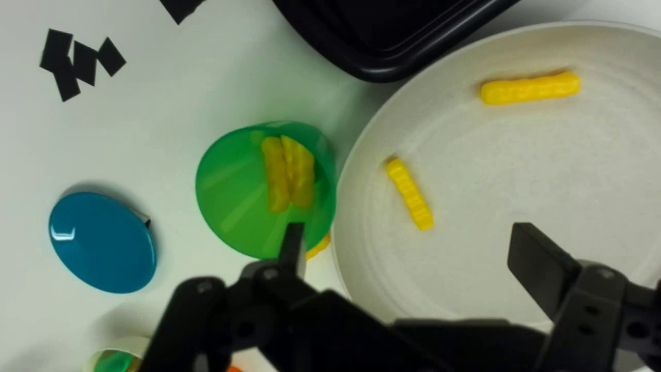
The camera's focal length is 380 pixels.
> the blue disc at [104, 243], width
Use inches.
4.0 inches
